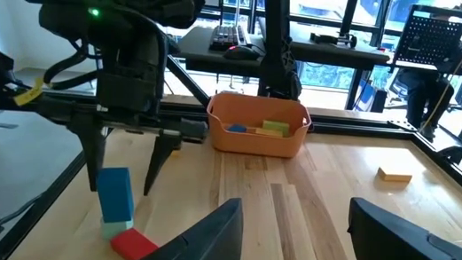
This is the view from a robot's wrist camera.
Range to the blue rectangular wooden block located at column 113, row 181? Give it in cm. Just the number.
31.9
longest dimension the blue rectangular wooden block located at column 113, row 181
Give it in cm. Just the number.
6.6
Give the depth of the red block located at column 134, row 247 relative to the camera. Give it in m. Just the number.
0.339
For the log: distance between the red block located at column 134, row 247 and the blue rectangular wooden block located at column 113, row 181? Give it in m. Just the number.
0.083
